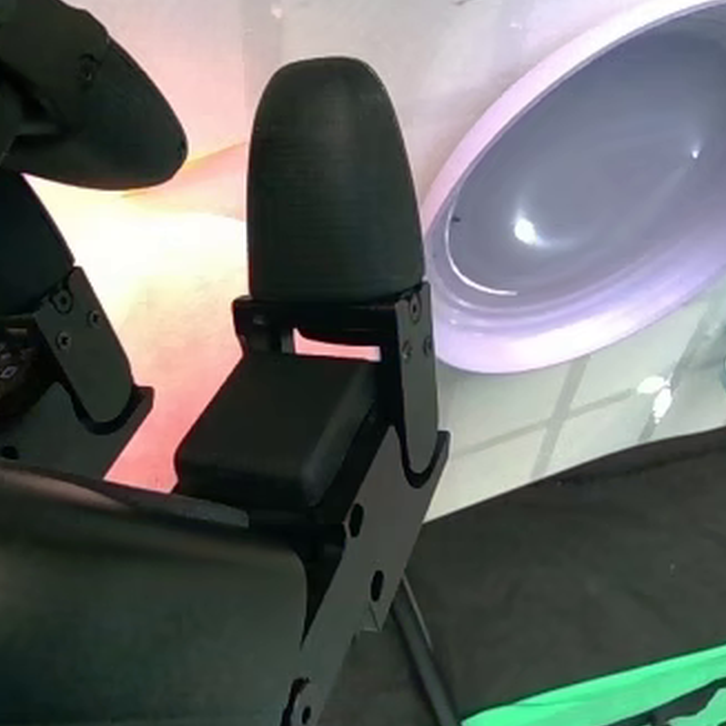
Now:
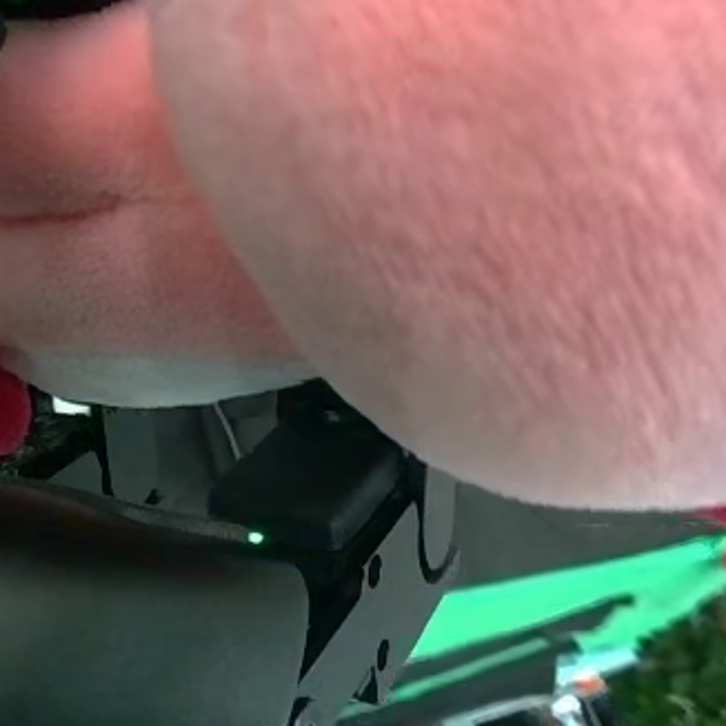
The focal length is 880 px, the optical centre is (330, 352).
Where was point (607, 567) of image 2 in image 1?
[714, 651]
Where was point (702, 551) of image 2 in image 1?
out of view
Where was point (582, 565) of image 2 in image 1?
[698, 650]
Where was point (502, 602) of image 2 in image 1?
[630, 688]
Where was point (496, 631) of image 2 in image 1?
[616, 717]
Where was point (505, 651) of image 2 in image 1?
out of view
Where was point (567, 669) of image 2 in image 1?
out of view
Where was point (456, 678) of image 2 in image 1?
out of view
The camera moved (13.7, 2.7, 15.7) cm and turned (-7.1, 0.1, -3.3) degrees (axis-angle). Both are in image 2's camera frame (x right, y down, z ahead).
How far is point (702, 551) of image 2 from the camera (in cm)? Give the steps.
Same point in image 1: out of view, so can't triangulate
Depth by eye ≈ 81.5 cm
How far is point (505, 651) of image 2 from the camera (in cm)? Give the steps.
Same point in image 1: out of view, so can't triangulate
Depth by eye ≈ 100.7 cm
